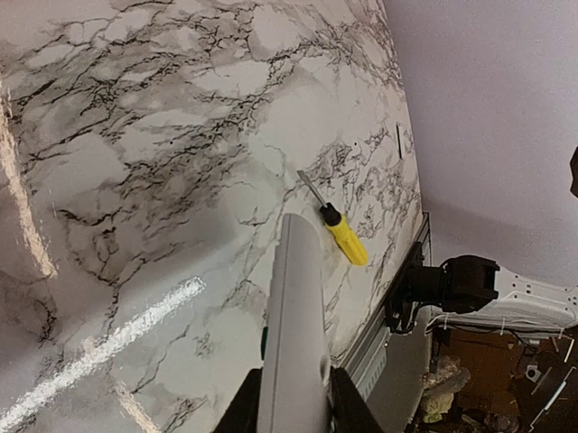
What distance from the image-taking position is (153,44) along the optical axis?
0.14 metres

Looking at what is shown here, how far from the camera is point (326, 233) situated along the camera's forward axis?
284mm

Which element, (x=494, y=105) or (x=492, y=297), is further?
(x=494, y=105)

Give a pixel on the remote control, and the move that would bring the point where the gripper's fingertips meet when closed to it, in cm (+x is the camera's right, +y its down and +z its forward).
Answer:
(293, 306), offset (-0.1, -2.6, 0.3)

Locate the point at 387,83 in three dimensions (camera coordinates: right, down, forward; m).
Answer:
(0.151, -0.225, 0.443)

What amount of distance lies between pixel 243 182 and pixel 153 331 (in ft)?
0.36

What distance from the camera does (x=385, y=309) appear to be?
0.42 m

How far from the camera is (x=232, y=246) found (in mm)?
191

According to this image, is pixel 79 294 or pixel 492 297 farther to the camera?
pixel 492 297

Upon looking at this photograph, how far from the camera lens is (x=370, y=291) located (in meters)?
0.38

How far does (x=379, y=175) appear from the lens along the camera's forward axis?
0.40m

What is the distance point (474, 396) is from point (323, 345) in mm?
3175

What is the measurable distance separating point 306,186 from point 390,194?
22.0 cm

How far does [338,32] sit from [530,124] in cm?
42.3

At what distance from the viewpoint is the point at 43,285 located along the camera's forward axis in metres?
0.10

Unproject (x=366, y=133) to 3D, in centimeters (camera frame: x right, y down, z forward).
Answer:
(8.9, -11.1, 36.2)

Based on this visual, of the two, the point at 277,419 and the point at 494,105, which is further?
the point at 494,105

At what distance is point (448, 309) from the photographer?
16.75 inches
